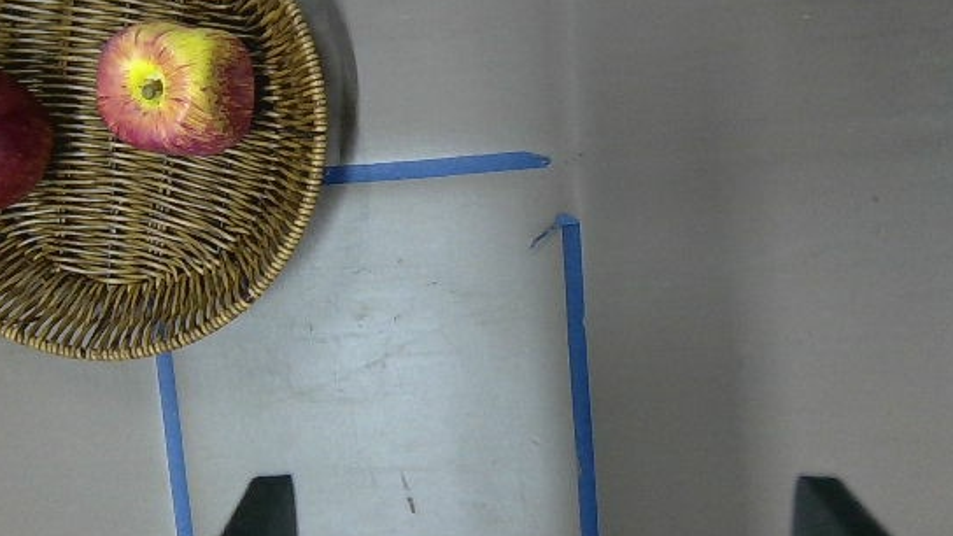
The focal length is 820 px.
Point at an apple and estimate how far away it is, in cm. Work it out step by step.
Position in the image: (172, 83)
Opposite edges: (97, 88), (253, 88)
Size in the image = 253 − 97 = 156 px
Real size ≈ 7.2 cm
Depth = focal length × real size ÷ size in the image = 820 × 7.2 ÷ 156 = 37.8 cm
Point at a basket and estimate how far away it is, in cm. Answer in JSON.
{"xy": [134, 251], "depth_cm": 45.7}
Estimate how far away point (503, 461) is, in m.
0.466
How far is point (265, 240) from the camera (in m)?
0.432
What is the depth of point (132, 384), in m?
0.475
